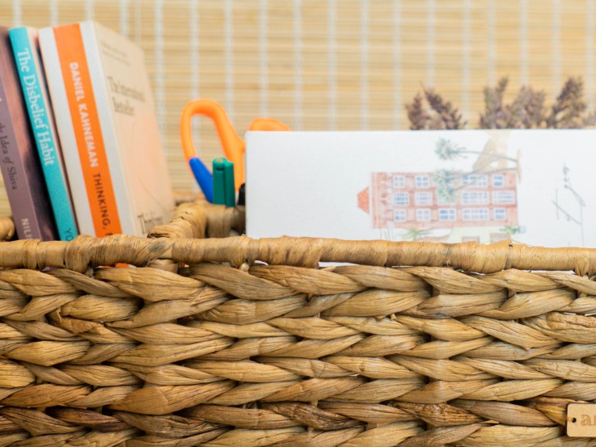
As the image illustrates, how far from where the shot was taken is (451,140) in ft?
1.92

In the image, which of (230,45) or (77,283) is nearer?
(77,283)

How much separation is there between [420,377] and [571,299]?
0.11 m

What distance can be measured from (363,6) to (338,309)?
0.60 m

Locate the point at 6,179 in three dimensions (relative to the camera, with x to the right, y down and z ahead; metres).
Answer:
(-0.23, -0.04, 0.63)

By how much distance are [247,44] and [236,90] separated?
6 cm

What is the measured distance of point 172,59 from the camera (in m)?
0.98

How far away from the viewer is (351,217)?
577mm

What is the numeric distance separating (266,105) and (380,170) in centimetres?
43

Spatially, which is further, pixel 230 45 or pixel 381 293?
pixel 230 45

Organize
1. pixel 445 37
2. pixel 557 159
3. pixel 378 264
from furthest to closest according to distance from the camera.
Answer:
pixel 445 37
pixel 557 159
pixel 378 264

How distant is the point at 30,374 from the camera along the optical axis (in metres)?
0.49

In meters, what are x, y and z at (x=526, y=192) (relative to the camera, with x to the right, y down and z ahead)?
(0.17, -0.02, 0.58)

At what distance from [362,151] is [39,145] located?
264 mm

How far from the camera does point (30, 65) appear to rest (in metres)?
0.62

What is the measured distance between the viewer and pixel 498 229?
1.87 feet

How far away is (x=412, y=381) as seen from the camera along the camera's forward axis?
482mm

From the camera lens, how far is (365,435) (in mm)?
488

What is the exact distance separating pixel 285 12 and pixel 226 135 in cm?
27

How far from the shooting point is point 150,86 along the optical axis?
2.90 ft

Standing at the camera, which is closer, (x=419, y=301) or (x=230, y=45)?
(x=419, y=301)

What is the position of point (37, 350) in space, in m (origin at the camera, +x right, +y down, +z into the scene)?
(-0.16, 0.08, 0.48)

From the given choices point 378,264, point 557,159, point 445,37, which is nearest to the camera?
point 378,264
